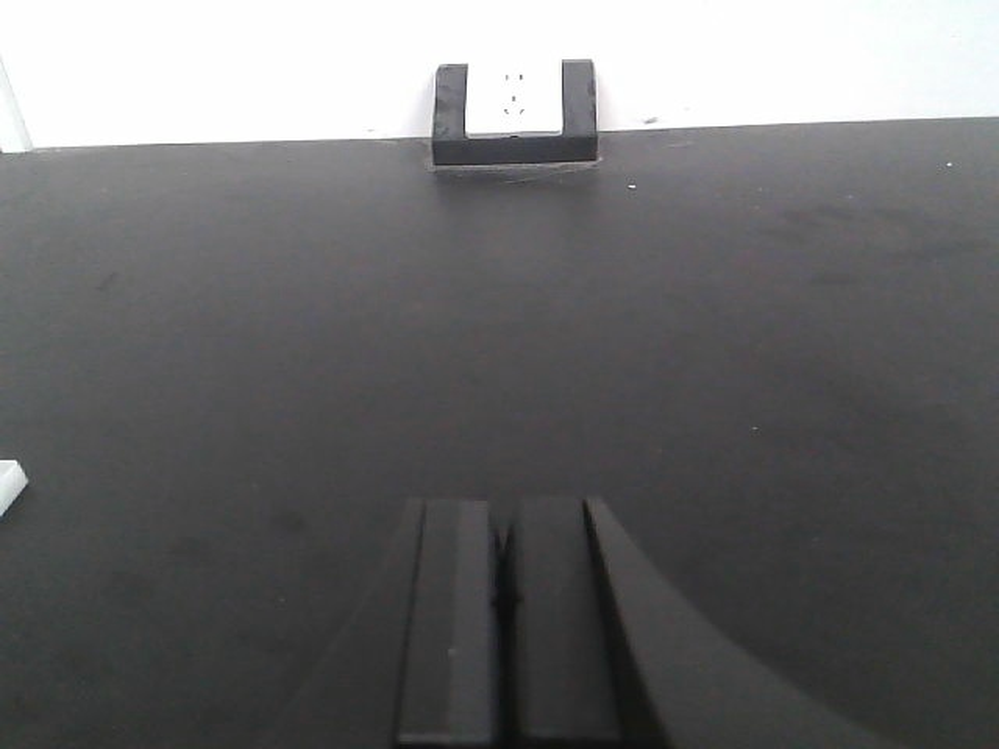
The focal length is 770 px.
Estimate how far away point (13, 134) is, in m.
0.784
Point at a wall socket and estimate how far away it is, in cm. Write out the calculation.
Location: (511, 97)
Opposite edges: (465, 100), (562, 98)
Size in the image = √((562 - 465)² + (100 - 98)²) = 97 px
True size ≈ 8.8 cm
Distance from the camera = focal length × true size / size in the image = 770 × 8.8 / 97 = 69.9 cm
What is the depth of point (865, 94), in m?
0.741
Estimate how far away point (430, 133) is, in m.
0.778
